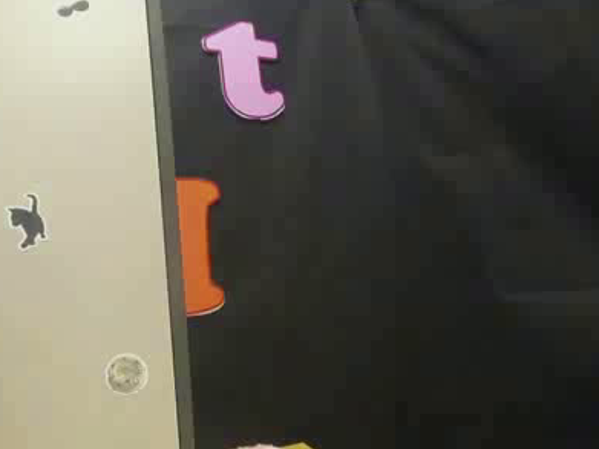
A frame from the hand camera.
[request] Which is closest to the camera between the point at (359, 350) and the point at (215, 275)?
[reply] the point at (215, 275)
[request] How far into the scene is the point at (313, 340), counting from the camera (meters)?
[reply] 1.40 m
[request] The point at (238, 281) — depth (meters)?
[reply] 1.30 m
